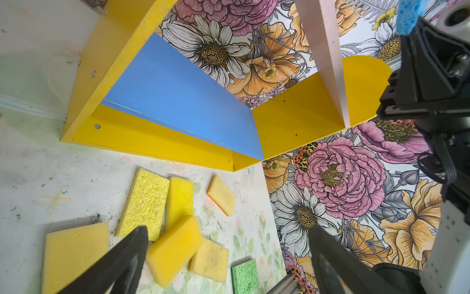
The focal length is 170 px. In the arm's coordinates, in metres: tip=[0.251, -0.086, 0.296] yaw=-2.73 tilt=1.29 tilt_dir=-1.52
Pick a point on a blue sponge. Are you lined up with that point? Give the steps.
Blue sponge: at (410, 12)
Going straight down, the gripper lands at: (78, 262)
Error right in the image ~ 0.077 m
Error up in the image ~ 0.173 m
Image right, in the arm's axes = (cos(yaw), sin(yaw)) = (cos(-2.73), sin(-2.73)) = (-0.916, -0.400)
Image up, in the arm's axes = (-sin(yaw), cos(yaw)) = (0.400, -0.916)
Move = error right * image right + error up * image up = 0.077 * (-0.916, -0.400) + 0.173 * (0.400, -0.916) = (-0.001, -0.189) m
Target = tip + move = (0.251, -0.086) + (-0.001, -0.189) = (0.250, -0.275) m
Length of the move = sqrt((-0.001)**2 + (-0.189)**2) = 0.189 m
Lined up (within 0.02 m)? 0.189 >= 0.02, so no
